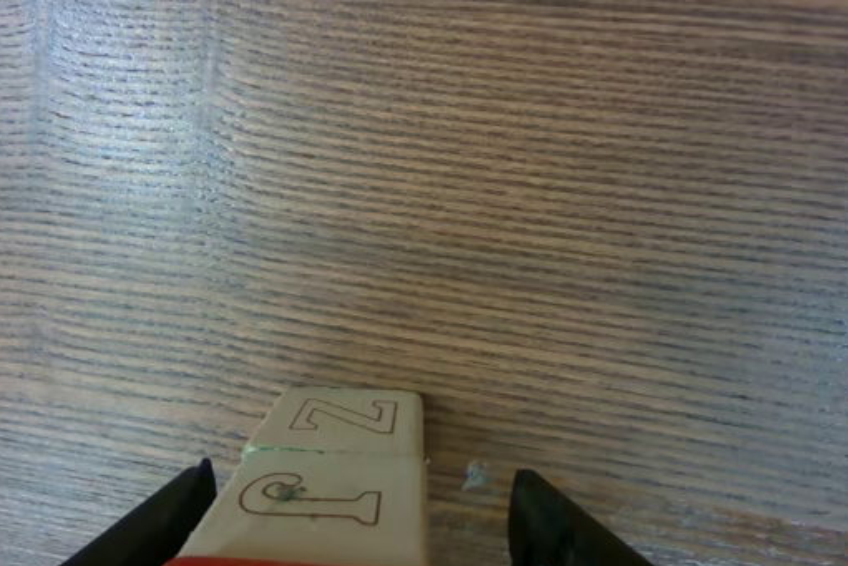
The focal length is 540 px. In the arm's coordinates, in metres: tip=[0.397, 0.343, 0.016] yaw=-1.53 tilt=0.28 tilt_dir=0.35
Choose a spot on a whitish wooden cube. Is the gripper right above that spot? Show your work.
Whitish wooden cube: pixel (327, 420)
Where the gripper would land: (372, 435)
Offset right in the image ≈ -0.007 m
Offset up in the image ≈ 0.011 m
Image right, in the arm's axes = (cos(yaw), sin(yaw)) = (cos(-1.53), sin(-1.53)) = (0.041, -0.999)
Image up, in the arm's axes = (-sin(yaw), cos(yaw)) = (0.999, 0.041)
Move = offset right × image right + offset up × image up = -0.007 × (0.041, -0.999) + 0.011 × (0.999, 0.041) = (0.011, 0.007) m
Goal = tip + move = (0.397, 0.343) + (0.011, 0.007) = (0.408, 0.350) m
Length of the move = √(0.011² + 0.007²) = 0.013 m
Lined up (within 0.02 m)? 0.013 < 0.02, so yes
